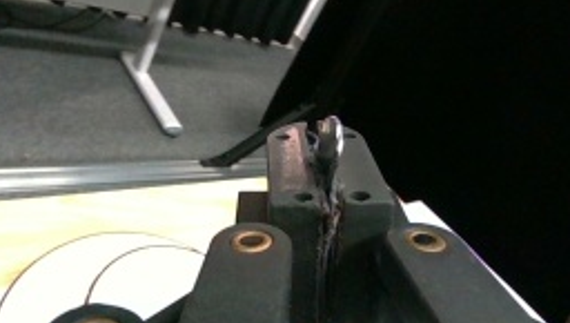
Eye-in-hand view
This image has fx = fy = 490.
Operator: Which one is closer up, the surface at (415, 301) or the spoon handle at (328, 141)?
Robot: the surface at (415, 301)
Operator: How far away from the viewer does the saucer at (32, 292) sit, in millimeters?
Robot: It's 291 mm away.
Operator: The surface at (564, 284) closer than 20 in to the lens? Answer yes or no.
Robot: No.
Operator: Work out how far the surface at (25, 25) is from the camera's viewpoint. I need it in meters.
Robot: Looks like 1.787 m.
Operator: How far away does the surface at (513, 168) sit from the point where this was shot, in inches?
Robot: That's 48.4 in.
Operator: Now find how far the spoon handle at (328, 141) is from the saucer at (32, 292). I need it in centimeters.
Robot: It's about 26.8 cm.
